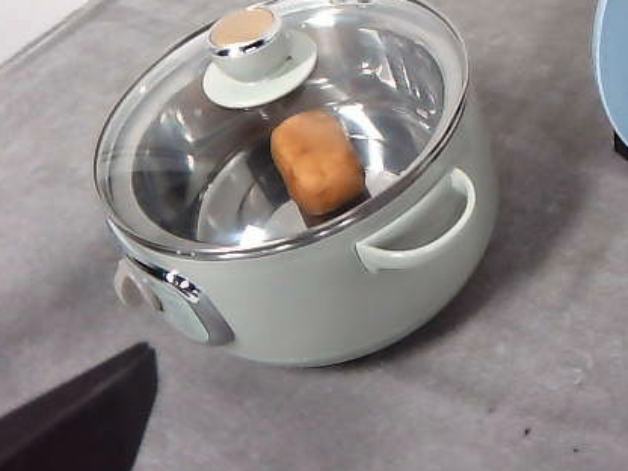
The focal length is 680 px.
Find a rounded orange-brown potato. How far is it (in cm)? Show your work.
Pixel: (313, 154)
Edges: (284, 177), (351, 144)
Size in the image = √((351 - 284)² + (177 - 144)²) = 75 px
Actual size ≈ 4.9 cm
Distance = focal length × actual size / size in the image = 680 × 4.9 / 75 = 44.4 cm
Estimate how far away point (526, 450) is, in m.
0.38
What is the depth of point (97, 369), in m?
0.11
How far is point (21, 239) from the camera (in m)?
0.60
